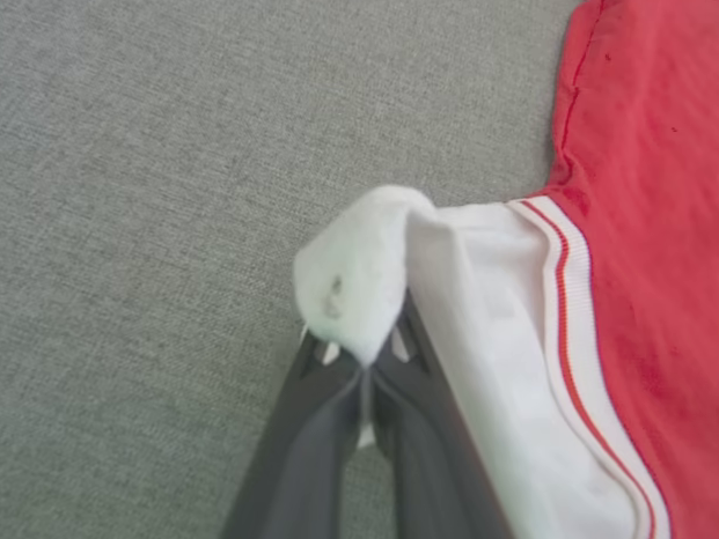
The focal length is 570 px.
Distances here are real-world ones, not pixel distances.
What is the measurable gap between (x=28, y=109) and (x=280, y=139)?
76 mm

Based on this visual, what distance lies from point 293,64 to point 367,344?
0.15m

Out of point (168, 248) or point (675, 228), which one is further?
point (675, 228)

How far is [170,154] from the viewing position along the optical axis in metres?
0.17

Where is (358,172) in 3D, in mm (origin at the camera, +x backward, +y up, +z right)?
(-182, 32, 0)

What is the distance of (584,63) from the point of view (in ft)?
0.77

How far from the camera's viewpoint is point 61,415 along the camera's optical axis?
0.425 ft

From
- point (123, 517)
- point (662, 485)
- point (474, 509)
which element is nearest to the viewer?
point (474, 509)

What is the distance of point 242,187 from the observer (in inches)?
6.64

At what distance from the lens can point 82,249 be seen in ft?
0.49

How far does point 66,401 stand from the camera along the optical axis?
0.13 meters

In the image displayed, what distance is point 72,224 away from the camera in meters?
0.15

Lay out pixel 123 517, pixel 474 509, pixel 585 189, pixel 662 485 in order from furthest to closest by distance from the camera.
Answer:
pixel 585 189 → pixel 662 485 → pixel 123 517 → pixel 474 509

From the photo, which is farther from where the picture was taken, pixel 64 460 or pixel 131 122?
pixel 131 122

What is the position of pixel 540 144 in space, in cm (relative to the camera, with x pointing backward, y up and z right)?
(-21.1, 4.7, 6.7)

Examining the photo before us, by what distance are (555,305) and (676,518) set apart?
6.3 centimetres

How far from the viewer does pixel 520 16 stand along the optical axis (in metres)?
0.25

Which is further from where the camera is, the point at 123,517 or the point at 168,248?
the point at 168,248

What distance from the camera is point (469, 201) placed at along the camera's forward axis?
0.615 ft

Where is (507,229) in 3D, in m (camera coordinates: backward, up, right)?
(-0.177, 0.013, 0.046)

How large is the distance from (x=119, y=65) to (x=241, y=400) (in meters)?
0.12

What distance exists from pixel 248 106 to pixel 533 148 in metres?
0.10

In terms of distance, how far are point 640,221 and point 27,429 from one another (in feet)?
0.64
